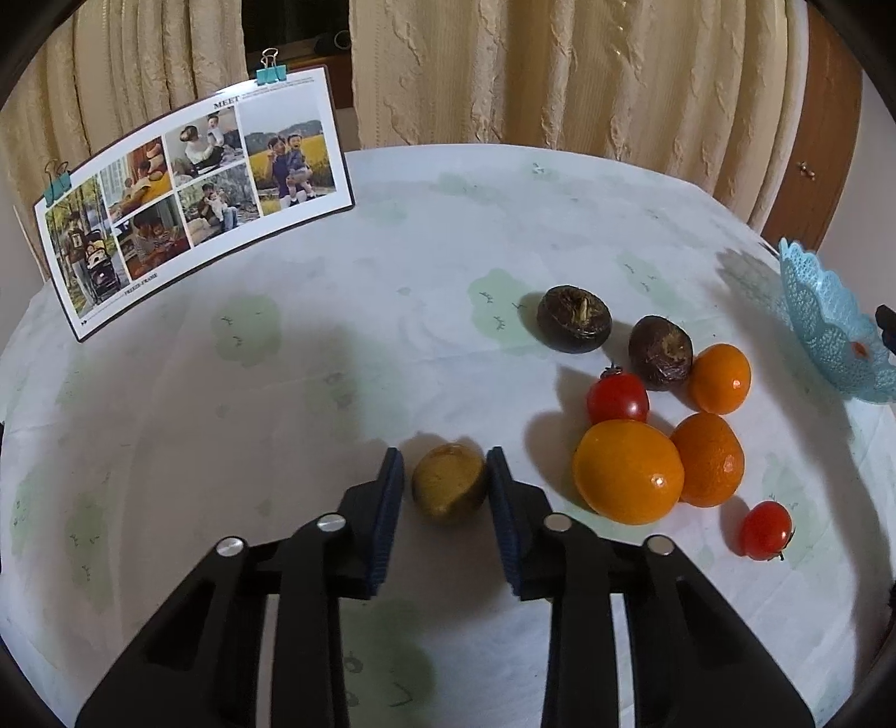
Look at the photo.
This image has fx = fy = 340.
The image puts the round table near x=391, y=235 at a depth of 24.3 centimeters.
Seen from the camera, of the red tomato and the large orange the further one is the red tomato.
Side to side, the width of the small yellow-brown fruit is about 2.5 centimeters.
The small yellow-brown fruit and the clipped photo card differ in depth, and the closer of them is the small yellow-brown fruit.
